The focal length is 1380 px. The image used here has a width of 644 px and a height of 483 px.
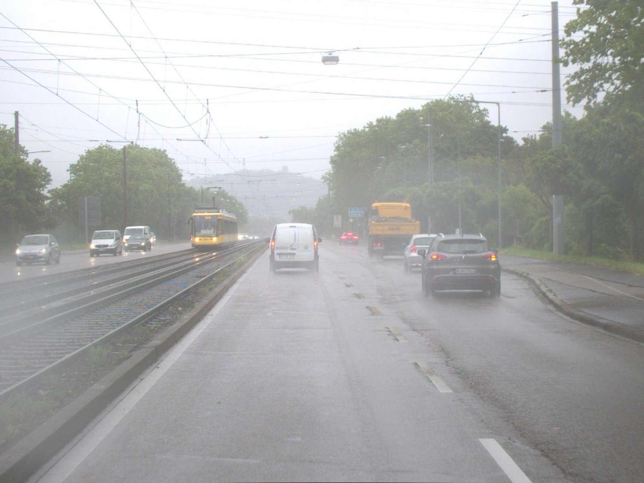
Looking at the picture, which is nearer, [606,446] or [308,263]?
[606,446]

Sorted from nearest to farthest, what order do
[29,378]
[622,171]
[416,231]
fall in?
[29,378] < [622,171] < [416,231]

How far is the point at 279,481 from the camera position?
29.3 ft

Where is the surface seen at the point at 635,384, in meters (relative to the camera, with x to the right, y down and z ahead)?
(3.33, 1.51, 14.62)

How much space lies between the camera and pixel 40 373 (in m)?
17.5

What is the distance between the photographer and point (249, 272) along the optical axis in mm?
53717

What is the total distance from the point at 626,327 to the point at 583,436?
11762 mm

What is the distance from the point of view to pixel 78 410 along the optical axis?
502 inches

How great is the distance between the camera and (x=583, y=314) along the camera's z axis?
26.7 m

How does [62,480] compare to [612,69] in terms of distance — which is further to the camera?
[612,69]

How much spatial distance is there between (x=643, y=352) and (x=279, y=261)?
97.5 feet

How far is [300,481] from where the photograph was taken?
898 cm

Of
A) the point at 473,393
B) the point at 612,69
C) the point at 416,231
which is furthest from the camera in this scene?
the point at 416,231

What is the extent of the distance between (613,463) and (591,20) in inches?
750

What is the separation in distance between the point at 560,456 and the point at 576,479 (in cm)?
89

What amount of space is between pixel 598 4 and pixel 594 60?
1010 mm

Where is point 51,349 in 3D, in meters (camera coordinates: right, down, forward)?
(-4.18, 1.65, 21.30)

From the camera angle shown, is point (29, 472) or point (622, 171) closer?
point (29, 472)

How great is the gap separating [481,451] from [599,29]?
1840 cm

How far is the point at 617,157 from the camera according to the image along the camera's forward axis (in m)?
44.2

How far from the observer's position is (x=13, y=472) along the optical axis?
8.99 metres

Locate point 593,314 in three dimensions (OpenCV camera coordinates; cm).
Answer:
(517, 138, 2626)

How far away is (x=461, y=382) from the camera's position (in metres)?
14.9
